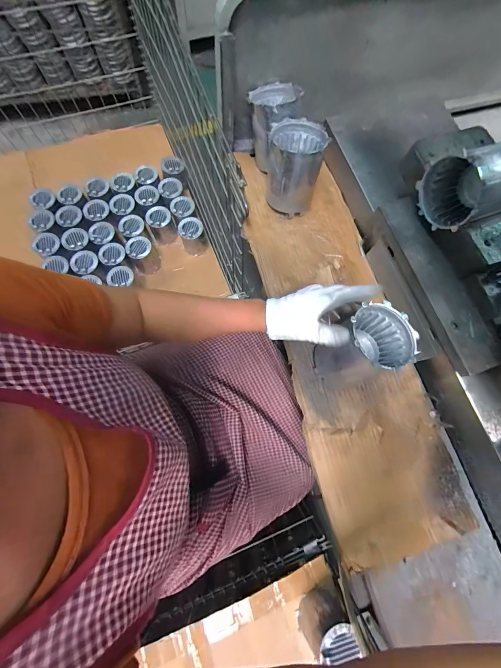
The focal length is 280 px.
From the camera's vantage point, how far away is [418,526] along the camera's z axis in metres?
0.407

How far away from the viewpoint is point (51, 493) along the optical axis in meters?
0.212

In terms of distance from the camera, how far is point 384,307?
15.38 inches

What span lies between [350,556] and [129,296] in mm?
466

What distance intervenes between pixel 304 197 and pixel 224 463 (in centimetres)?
50.2

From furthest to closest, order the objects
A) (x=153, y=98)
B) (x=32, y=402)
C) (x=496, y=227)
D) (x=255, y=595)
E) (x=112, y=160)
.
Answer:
(x=112, y=160)
(x=153, y=98)
(x=255, y=595)
(x=496, y=227)
(x=32, y=402)

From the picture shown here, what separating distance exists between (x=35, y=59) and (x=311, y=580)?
2.147 m

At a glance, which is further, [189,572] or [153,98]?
[153,98]

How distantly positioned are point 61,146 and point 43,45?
382 millimetres

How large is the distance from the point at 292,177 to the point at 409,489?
0.519 meters

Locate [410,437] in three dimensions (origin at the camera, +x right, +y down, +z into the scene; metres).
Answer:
(0.251, 0.162, 0.444)

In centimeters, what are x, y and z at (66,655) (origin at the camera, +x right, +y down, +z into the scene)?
(-10.9, 19.0, 16.8)

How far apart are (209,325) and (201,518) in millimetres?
305

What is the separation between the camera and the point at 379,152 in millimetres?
503

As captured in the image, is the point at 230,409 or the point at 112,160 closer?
the point at 230,409

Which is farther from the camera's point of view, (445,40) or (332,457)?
(445,40)

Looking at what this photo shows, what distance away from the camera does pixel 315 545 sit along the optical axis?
66.5 centimetres

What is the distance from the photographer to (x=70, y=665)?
0.167 metres

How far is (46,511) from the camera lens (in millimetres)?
206

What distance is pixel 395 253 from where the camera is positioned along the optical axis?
450 mm

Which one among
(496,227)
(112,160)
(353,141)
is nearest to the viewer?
(496,227)

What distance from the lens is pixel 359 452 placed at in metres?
0.434

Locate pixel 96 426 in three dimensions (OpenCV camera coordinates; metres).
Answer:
(-0.136, 0.082, 0.251)
